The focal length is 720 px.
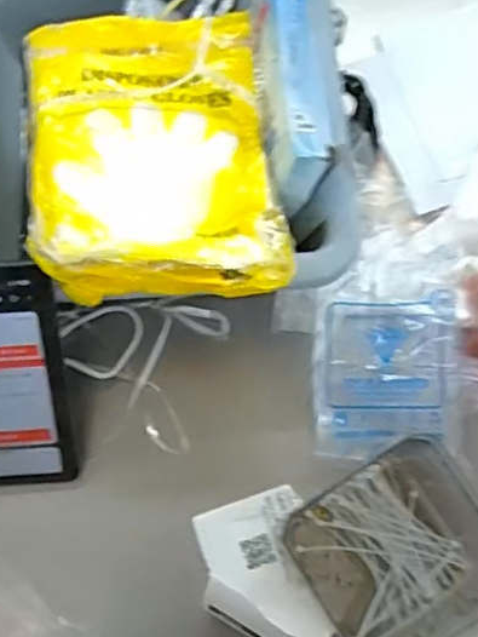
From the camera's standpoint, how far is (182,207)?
0.452 metres

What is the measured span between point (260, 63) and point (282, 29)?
0.134 feet

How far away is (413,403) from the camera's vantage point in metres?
0.513

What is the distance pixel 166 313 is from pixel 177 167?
0.123 m

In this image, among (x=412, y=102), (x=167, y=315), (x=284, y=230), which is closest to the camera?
(x=284, y=230)

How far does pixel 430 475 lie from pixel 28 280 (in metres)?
0.306

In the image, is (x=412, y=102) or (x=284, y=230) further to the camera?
(x=412, y=102)

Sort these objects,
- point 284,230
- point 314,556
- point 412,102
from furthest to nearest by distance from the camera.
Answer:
point 412,102 → point 314,556 → point 284,230

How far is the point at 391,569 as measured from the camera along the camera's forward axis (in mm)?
484

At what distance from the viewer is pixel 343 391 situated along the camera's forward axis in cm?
52.2

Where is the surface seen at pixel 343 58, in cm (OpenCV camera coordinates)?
(8.6, -21.4, 61.9)

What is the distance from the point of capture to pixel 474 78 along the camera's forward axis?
0.618 meters

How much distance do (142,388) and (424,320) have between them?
20.7 cm

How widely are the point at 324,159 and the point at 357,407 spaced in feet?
0.585

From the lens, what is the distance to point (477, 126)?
60.0 cm

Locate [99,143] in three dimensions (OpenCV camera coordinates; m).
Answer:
(-0.086, -0.108, 0.450)

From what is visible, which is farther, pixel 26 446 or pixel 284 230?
pixel 26 446

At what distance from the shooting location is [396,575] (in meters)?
0.485

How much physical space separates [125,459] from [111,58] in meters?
0.281

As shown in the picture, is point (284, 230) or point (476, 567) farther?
point (476, 567)

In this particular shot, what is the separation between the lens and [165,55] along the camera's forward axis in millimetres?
491

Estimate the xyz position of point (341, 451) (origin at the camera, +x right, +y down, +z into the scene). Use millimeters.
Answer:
(74, 96, 517)

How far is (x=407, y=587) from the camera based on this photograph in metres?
0.484
